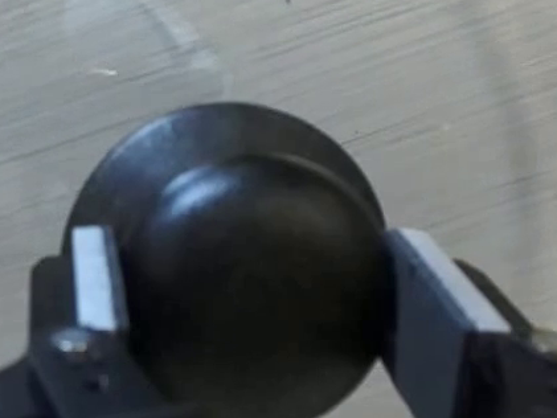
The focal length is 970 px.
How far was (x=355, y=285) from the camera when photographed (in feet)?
0.531

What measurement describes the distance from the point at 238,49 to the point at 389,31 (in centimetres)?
4.8

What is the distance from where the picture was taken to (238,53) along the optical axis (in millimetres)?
300

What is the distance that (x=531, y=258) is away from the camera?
33.9 centimetres

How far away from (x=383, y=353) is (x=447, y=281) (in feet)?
0.080

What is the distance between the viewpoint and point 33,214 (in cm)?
28.7

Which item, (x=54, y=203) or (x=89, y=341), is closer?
(x=89, y=341)

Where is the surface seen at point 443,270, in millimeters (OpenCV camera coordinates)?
(25, 10, 160)

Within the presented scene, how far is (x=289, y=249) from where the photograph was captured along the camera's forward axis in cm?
15.7

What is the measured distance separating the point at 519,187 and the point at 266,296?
19.3 centimetres

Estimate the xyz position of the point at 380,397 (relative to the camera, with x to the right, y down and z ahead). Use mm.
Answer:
(32, 62, 336)

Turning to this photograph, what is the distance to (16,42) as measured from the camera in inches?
11.00

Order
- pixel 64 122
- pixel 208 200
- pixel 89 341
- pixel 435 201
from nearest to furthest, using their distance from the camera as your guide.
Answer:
pixel 89 341
pixel 208 200
pixel 64 122
pixel 435 201

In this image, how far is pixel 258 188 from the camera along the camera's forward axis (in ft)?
0.516

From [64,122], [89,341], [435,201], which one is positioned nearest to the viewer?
[89,341]

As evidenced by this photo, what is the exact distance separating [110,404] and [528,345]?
58mm

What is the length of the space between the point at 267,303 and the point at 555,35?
202 mm

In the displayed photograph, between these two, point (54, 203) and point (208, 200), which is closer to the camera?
point (208, 200)

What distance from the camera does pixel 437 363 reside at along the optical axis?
154mm

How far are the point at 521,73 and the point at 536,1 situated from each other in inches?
0.87

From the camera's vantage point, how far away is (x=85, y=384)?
0.115 meters

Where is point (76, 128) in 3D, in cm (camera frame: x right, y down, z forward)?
(-6.0, -2.4, 28.6)
